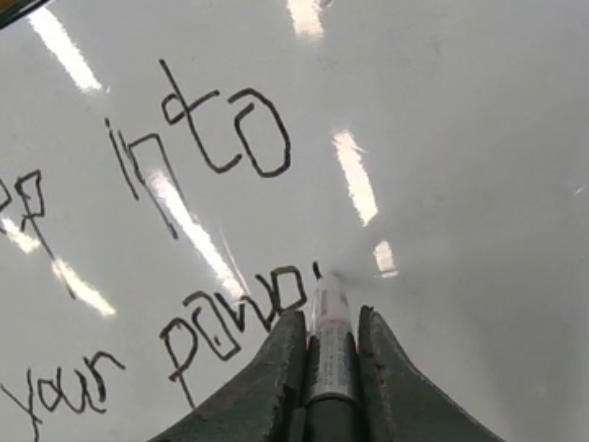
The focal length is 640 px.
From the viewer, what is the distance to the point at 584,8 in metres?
0.175

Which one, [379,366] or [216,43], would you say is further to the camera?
[216,43]

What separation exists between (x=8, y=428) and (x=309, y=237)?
0.182 meters

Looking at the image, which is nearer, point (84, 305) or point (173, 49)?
point (173, 49)

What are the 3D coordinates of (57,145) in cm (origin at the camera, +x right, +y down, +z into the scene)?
(-8.8, -2.8, 24.8)

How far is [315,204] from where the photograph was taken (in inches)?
8.65

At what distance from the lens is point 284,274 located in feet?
0.761

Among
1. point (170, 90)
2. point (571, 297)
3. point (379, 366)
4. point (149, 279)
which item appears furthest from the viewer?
point (149, 279)

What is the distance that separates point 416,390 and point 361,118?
0.124m

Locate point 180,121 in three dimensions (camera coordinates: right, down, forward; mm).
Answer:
(-39, -35, 228)

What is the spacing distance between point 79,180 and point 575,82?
179mm

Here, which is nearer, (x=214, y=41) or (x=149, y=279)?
(x=214, y=41)

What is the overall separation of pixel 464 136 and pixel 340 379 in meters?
0.112

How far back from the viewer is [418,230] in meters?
0.210

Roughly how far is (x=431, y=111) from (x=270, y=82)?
0.177 feet

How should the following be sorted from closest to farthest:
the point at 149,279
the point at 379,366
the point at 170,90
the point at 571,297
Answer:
the point at 379,366 < the point at 571,297 < the point at 170,90 < the point at 149,279

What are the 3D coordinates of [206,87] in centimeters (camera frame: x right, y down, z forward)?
(-2.9, -4.5, 22.1)

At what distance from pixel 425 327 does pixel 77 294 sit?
0.141 meters

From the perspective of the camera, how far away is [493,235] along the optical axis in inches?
7.98

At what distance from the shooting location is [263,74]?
0.697 ft

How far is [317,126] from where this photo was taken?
0.211 meters

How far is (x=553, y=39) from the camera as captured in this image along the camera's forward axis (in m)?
0.180

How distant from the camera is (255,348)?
9.78 inches
